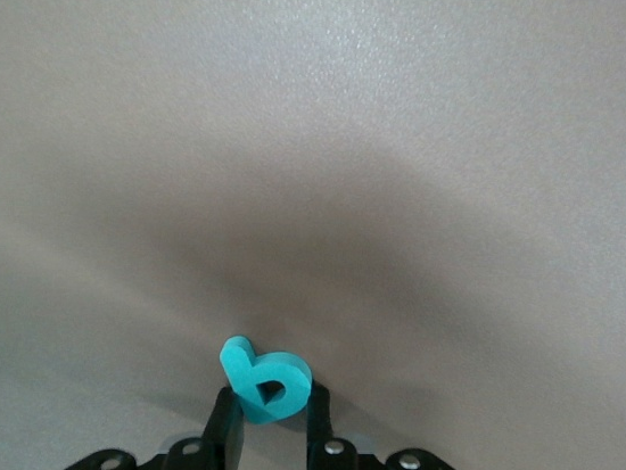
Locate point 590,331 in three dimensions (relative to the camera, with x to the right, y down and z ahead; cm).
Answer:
(9.2, 3.2, 14.7)

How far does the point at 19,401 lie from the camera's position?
154 mm

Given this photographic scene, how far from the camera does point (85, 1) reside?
123 mm

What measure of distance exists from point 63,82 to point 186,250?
6.1 cm

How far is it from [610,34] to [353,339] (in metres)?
0.12

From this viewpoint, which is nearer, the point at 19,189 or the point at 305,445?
the point at 19,189

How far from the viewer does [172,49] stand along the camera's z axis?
0.13 m

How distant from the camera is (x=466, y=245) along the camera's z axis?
14.0 centimetres

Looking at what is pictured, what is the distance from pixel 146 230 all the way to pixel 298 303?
5.4 cm

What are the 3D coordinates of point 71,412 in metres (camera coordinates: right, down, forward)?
(-0.088, 0.065, 0.155)

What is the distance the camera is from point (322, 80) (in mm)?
128

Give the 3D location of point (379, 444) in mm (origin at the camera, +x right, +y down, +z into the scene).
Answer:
(24, 76, 158)

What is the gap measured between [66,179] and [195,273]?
0.161ft

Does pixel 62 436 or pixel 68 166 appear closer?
pixel 68 166

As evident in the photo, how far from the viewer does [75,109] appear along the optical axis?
13.0 centimetres

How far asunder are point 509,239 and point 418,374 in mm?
54

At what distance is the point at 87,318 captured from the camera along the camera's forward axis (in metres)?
0.15

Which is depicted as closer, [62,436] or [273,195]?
[273,195]

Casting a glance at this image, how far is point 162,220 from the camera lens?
0.14 m

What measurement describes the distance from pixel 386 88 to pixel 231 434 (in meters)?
0.11

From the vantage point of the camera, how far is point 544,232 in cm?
13.9
